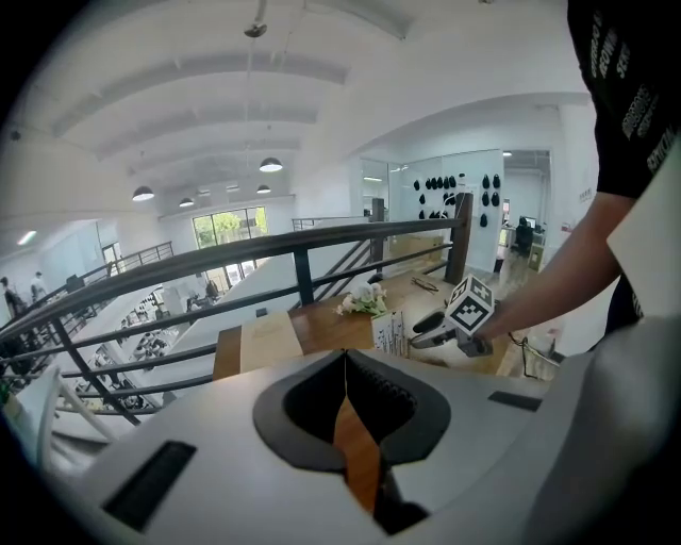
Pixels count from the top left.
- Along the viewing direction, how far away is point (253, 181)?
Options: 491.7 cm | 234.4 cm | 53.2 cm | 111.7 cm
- 491.7 cm
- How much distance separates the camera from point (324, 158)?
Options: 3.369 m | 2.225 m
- 3.369 m
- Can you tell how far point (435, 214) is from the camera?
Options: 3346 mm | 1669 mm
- 3346 mm
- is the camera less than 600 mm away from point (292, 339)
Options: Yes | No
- Yes
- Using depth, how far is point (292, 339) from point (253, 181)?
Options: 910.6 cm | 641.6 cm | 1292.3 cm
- 641.6 cm
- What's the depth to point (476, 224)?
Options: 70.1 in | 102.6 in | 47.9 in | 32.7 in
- 102.6 in
